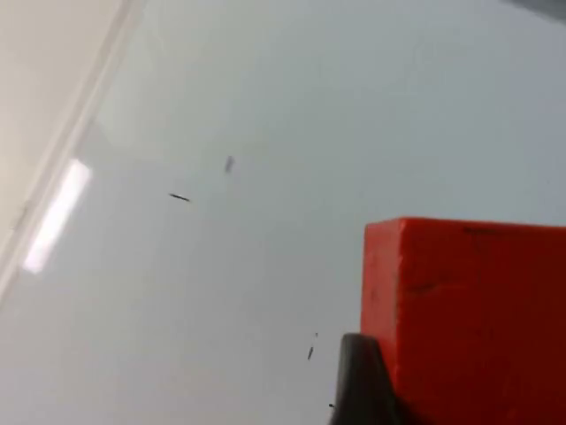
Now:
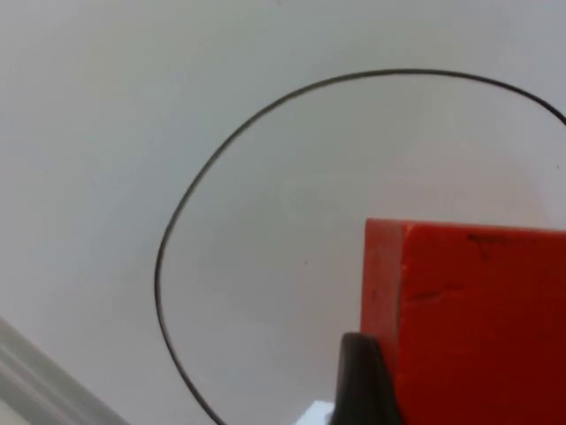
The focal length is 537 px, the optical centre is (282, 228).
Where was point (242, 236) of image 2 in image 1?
out of view
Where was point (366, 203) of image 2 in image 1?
out of view
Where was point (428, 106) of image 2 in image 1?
out of view
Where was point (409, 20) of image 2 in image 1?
out of view
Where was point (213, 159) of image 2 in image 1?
out of view
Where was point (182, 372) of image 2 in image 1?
out of view
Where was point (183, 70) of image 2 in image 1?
out of view
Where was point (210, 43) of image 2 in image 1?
out of view
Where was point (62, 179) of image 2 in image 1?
out of view
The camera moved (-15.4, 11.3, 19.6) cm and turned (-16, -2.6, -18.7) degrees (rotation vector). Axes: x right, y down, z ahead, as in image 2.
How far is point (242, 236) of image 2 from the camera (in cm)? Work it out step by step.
Match in image 1: out of view, so can't triangulate
Estimated depth ~ 13.9 cm
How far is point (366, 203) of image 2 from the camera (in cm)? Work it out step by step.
Match in image 1: out of view, so can't triangulate
Estimated depth ~ 13.8 cm
